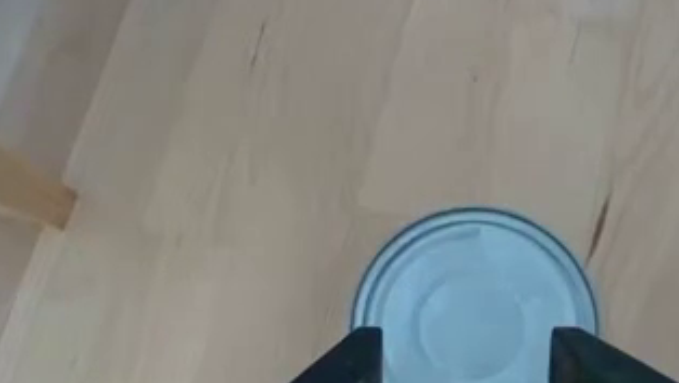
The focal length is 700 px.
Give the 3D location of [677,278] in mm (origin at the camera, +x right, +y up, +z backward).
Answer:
(126, -32, -252)

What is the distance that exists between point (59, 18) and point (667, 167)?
0.956 feet

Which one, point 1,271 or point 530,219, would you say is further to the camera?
point 1,271

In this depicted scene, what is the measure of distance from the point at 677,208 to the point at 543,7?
0.340ft

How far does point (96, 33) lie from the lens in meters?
0.35

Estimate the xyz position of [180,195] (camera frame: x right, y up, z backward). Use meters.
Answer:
(-0.069, -0.002, -0.312)

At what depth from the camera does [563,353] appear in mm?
93

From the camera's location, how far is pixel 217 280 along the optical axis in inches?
11.59

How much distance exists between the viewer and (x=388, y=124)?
30.0 centimetres

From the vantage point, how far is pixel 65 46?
1.157 ft

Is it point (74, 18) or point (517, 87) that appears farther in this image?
point (74, 18)

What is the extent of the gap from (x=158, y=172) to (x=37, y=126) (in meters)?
0.07

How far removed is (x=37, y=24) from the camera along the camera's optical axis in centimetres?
36.1

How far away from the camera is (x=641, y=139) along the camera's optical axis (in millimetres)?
273

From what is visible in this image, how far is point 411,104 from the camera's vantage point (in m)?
0.30

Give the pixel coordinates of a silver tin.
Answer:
[474, 319]

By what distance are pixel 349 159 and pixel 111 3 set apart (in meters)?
0.15
